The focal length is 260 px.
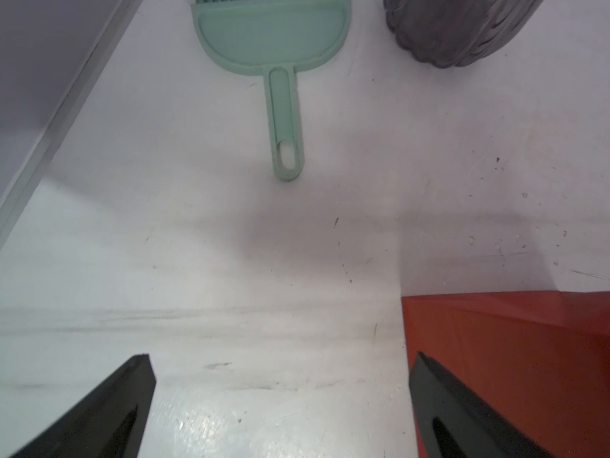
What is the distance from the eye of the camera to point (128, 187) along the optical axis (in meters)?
0.178

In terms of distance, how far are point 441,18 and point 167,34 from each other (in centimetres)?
20.1

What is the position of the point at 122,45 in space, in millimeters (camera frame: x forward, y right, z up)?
(192, -142, 134)

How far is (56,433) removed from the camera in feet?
0.193

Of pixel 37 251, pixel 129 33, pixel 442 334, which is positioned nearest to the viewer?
pixel 442 334

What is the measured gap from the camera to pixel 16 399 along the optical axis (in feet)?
0.514

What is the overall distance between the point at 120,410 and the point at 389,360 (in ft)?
0.503

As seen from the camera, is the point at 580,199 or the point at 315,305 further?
the point at 580,199

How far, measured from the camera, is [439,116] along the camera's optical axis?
0.202 metres

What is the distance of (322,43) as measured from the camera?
19.8 centimetres

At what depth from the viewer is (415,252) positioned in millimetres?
186

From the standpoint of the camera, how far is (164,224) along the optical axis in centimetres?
17.7

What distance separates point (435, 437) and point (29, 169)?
0.905 ft

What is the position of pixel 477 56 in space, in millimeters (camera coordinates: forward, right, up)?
(197, 128, 120)

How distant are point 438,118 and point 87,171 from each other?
0.862ft

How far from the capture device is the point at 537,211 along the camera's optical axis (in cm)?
19.8

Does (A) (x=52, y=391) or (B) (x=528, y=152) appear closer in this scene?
(A) (x=52, y=391)

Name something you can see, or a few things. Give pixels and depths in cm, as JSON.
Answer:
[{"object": "green hand brush", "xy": [271, 38], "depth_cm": 19.5}]
